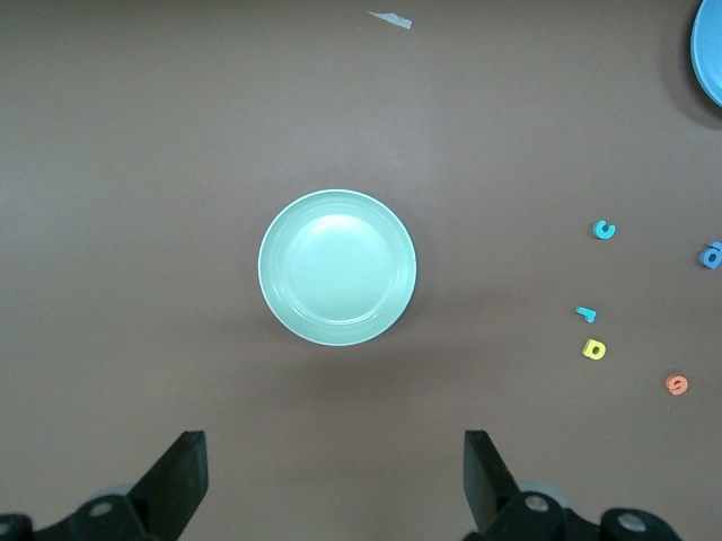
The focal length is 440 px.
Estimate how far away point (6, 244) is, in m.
0.57
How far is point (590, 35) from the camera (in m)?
0.54
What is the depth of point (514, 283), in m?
0.58
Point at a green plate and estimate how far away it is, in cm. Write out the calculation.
Pixel: (336, 258)
Edges: (258, 267), (415, 267)
Apparent size = 415 - 258 = 157 px
Physical size ≈ 19.7 cm
Distance = focal length · physical size / apparent size = 440 · 19.7 / 157 = 55.2 cm
